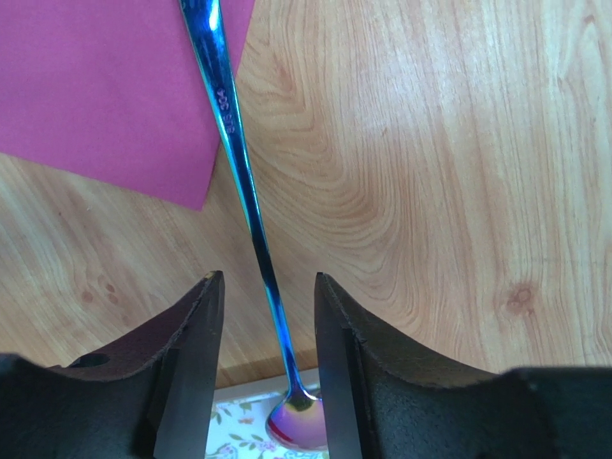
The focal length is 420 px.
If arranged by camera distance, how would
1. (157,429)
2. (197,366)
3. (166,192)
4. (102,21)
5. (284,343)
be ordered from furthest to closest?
(284,343) > (166,192) > (102,21) > (197,366) > (157,429)

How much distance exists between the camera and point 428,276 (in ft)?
0.550

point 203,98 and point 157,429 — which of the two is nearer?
point 157,429

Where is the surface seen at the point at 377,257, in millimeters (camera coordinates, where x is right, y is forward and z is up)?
(27, 163, -11)

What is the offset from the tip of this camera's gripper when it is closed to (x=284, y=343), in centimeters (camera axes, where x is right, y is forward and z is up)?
(0.4, 2.6, -2.8)

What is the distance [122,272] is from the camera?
0.160 meters

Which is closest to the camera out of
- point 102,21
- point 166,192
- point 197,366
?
point 197,366

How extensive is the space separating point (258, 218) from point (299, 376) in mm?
77

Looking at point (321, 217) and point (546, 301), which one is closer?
point (321, 217)

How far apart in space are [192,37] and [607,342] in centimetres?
20.4

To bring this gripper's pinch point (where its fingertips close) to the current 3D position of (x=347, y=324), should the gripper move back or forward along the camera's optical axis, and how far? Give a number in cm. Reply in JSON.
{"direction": "back", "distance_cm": 5.1}

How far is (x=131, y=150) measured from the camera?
0.458 feet

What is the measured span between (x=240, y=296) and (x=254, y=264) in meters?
0.016

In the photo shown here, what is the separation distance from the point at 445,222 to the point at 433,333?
5.1 centimetres

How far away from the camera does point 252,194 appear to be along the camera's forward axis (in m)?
0.147

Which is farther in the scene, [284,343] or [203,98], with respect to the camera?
[284,343]

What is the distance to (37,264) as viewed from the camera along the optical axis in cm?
15.7

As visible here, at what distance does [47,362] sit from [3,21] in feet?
0.461

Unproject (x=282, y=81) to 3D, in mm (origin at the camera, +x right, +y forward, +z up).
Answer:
(-8, 134, 48)

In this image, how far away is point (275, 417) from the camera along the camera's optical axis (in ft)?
0.629

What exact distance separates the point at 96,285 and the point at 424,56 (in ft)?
0.485

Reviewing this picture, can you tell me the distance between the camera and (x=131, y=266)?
6.27 inches

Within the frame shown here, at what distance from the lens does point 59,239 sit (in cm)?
15.3

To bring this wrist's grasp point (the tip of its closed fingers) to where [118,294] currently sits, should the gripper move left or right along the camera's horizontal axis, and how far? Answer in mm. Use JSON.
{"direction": "left", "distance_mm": 64}

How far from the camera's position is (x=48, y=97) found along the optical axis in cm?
13.1

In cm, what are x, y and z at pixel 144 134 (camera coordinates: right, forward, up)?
(-5.5, 13.8, 3.3)

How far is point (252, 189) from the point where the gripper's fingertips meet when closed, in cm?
3.5
